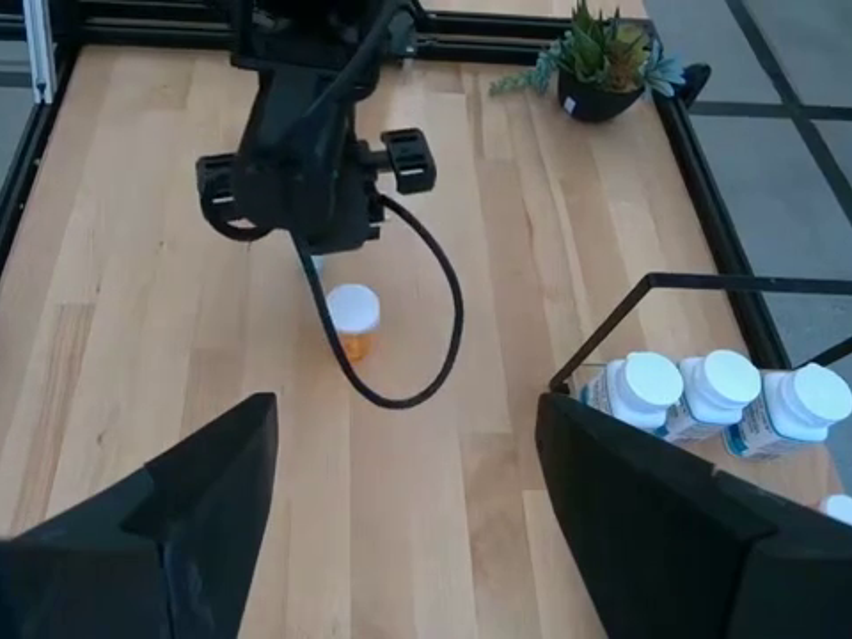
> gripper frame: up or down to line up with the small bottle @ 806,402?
down
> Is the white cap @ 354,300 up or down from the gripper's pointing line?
down
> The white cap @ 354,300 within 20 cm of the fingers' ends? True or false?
False
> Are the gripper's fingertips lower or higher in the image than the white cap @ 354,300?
Lower
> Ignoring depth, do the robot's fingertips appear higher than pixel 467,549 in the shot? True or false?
True
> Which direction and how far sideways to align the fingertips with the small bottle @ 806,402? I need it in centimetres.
29.8 to the right
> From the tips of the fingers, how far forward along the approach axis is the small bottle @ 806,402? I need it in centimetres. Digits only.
24.4
